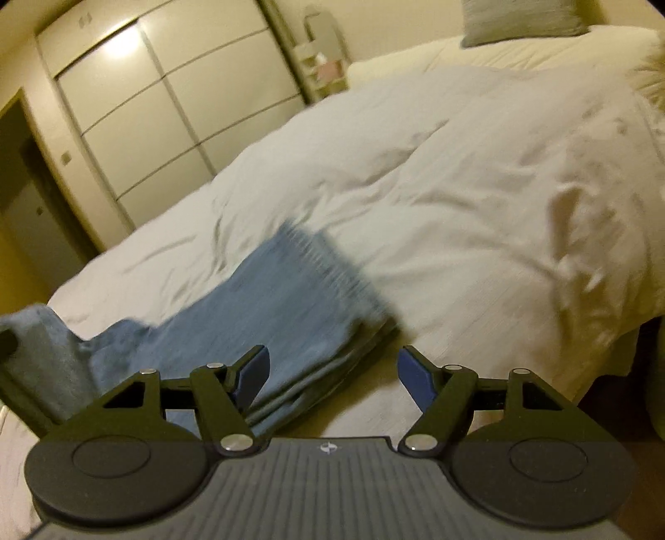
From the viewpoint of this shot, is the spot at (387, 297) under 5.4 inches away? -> No.
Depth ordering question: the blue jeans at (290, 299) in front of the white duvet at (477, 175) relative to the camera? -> Yes.
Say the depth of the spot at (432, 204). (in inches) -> About 13.7 inches.
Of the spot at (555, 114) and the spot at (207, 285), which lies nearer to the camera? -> The spot at (555, 114).
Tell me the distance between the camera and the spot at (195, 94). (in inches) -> About 65.2 inches.
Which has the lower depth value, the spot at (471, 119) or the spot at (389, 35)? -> The spot at (471, 119).
